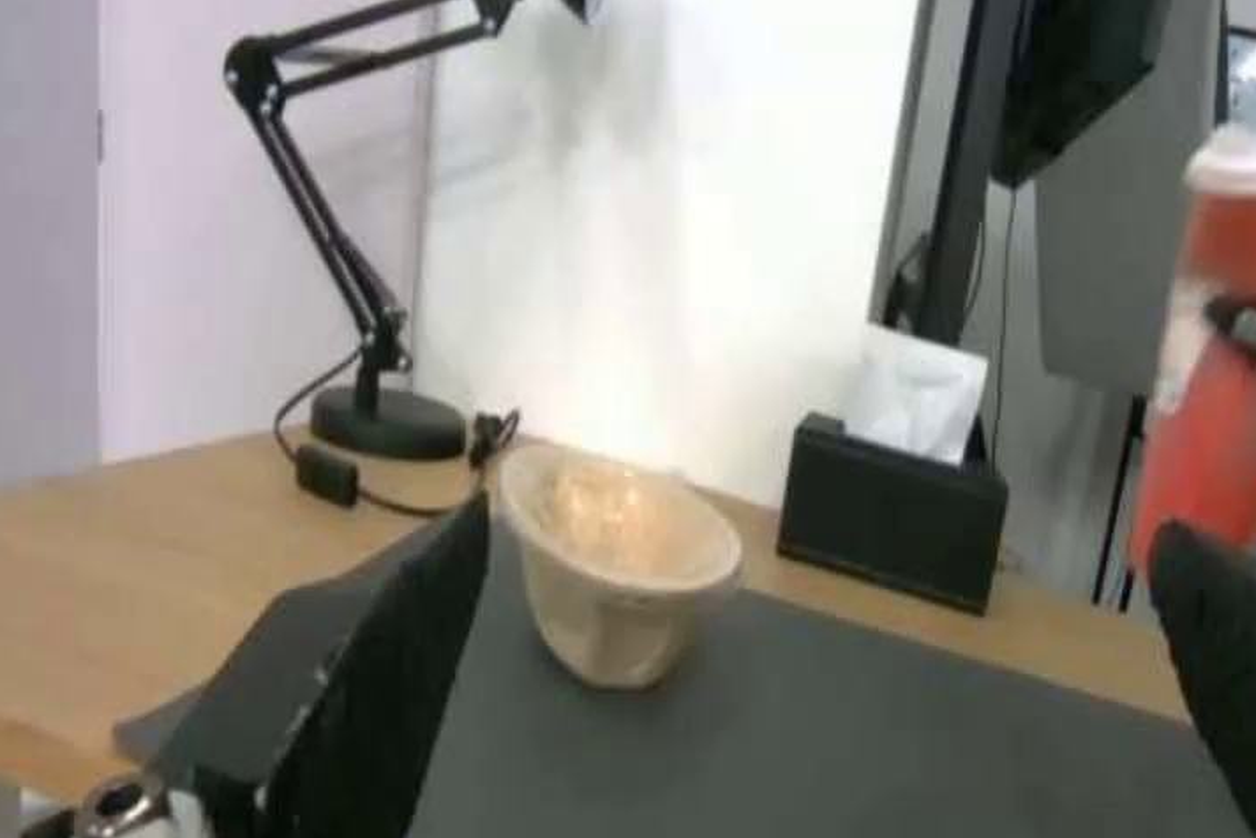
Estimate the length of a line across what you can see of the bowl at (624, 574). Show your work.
True size ≈ 13.8 cm
Edges: (498, 476), (693, 627)
Size in pixels = √((693 − 498)² + (627 − 476)²) = 247 px
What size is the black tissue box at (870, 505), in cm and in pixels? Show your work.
True size ≈ 19.0 cm
Edges: (787, 480), (996, 544)
Size in pixels = √((996 − 787)² + (544 − 480)²) = 219 px
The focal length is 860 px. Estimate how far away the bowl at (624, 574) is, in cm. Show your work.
Distance = focal length × true size ÷ size in pixels = 860 × 13.8 ÷ 247 = 48.0 cm
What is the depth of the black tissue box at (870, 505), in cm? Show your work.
Distance = focal length × true size ÷ size in pixels = 860 × 19.0 ÷ 219 = 74.6 cm
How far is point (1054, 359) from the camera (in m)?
2.10
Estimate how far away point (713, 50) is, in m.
0.90
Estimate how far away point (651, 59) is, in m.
0.91
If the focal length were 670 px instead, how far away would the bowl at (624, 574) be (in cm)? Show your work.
Distance = focal length × true size ÷ size in pixels = 670 × 13.8 ÷ 247 = 37.4 cm
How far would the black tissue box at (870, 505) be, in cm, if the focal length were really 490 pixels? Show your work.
Distance = focal length × true size ÷ size in pixels = 490 × 19.0 ÷ 219 = 42.5 cm
